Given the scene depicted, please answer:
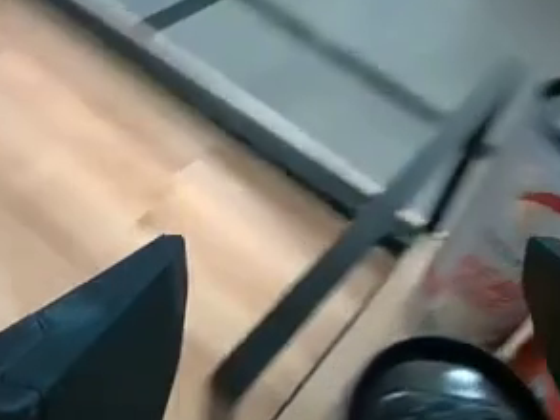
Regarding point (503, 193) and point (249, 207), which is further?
point (249, 207)

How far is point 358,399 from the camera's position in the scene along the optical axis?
0.153m

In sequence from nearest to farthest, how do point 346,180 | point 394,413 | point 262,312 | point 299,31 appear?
point 394,413, point 262,312, point 346,180, point 299,31

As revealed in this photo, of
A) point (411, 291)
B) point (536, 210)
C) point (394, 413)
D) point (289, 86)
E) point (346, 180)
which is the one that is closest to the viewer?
point (394, 413)

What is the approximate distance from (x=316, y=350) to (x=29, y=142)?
24.0 cm

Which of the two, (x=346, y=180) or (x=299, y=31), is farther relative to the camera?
(x=299, y=31)

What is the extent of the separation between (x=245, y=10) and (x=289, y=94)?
0.384 metres

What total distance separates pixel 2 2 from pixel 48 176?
0.193m

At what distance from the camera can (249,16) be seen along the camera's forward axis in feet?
6.155

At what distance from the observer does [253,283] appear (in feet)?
1.288

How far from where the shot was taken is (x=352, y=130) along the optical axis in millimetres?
1639

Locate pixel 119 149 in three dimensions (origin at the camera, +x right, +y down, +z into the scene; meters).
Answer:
(-0.112, -0.043, 0.441)

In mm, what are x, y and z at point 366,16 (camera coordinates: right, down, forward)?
(281, -631, 1969)

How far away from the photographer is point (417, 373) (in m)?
0.159

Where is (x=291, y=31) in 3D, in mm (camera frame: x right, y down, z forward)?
(37, -545, 1861)

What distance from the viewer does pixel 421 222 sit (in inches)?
16.01

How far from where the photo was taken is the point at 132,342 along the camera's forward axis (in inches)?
3.23

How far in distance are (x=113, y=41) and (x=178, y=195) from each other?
157 millimetres

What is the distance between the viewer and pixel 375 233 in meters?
0.206

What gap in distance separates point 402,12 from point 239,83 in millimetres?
687

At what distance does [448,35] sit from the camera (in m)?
1.969

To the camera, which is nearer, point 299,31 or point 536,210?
point 536,210

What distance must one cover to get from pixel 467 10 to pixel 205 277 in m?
1.972
